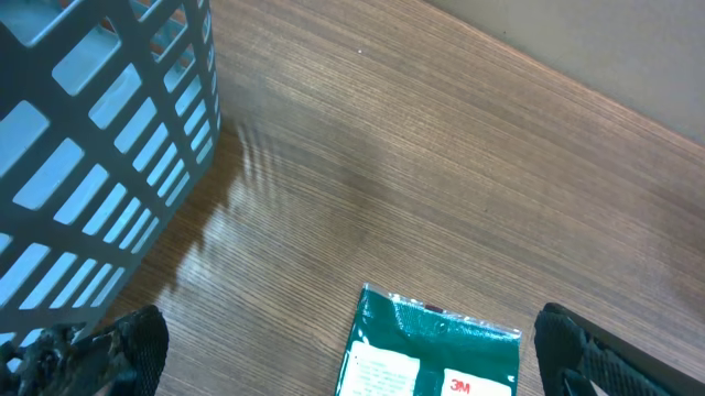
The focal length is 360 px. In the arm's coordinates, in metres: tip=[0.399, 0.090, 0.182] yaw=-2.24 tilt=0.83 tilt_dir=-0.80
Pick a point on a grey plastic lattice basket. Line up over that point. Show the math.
Grey plastic lattice basket: at (111, 113)
Going straight down, the gripper lands at: (313, 332)
Offset right in the picture ≈ -0.094 m
Offset up in the picture ≈ 0.080 m
Picture right, in the arm's axes = (cos(yaw), sin(yaw)) = (cos(-2.24), sin(-2.24)) = (-0.620, -0.784)
Picture up, in the arm's axes = (-sin(yaw), cos(yaw)) = (0.784, -0.620)
Move = offset right × picture right + offset up × picture up = -0.094 × (-0.620, -0.784) + 0.080 × (0.784, -0.620) = (0.121, 0.024) m
Target = tip + move = (0.399, 0.090) + (0.121, 0.024) = (0.520, 0.114) m
Length of the move = √(0.121² + 0.024²) = 0.123 m
Already lined up (within 0.02 m)? 0.123 ≥ 0.02, so no
